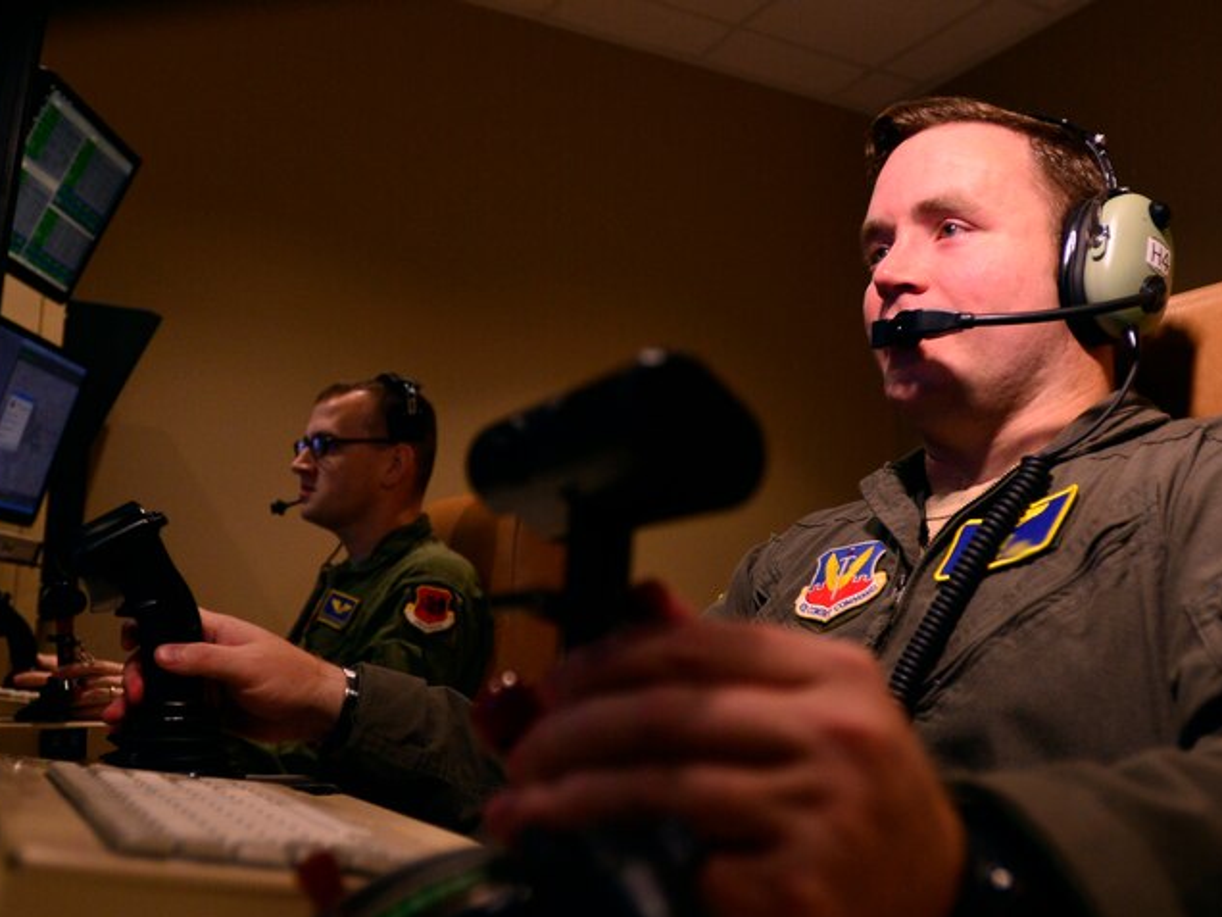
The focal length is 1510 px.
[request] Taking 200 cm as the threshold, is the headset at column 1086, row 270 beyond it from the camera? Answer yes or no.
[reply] no
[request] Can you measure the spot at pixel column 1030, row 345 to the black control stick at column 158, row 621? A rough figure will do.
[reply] 72 cm
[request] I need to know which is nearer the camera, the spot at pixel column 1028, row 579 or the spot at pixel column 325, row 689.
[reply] the spot at pixel column 1028, row 579
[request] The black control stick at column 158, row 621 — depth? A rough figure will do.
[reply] 113 cm
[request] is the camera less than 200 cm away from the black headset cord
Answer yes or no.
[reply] yes
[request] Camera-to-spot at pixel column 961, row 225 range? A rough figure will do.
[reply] 127 cm
